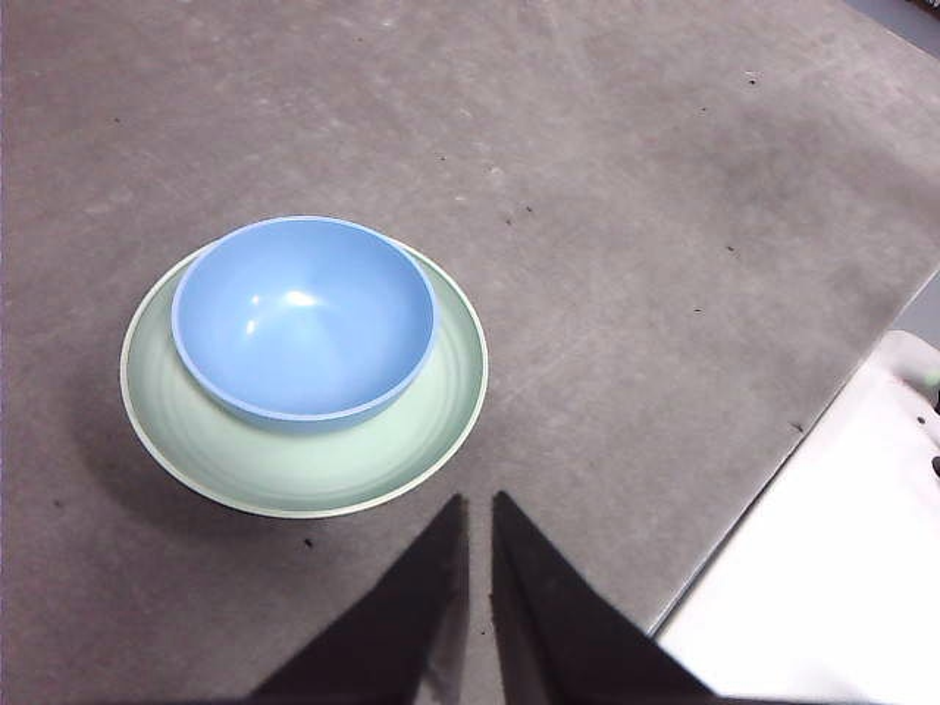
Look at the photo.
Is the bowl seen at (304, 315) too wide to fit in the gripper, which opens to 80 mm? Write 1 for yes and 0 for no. 1
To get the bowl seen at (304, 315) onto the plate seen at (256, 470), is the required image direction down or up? Down.
